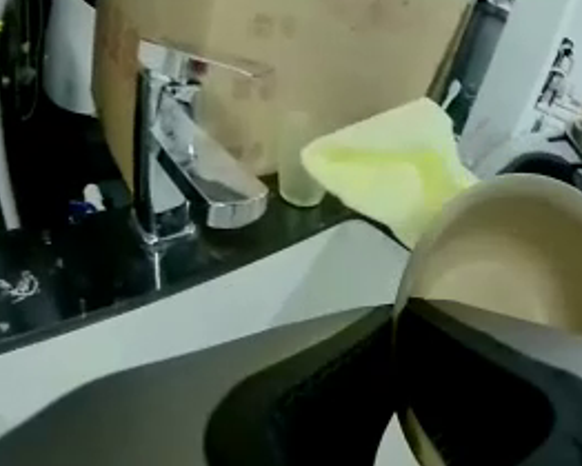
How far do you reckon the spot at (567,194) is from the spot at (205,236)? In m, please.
approximately 0.301 m

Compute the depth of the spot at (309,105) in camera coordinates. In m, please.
approximately 0.439 m

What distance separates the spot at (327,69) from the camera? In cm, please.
approximately 40.9 cm

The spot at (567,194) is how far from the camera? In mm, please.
approximately 108 mm

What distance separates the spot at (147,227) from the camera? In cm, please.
approximately 31.1 cm

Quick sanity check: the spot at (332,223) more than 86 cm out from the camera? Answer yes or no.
no

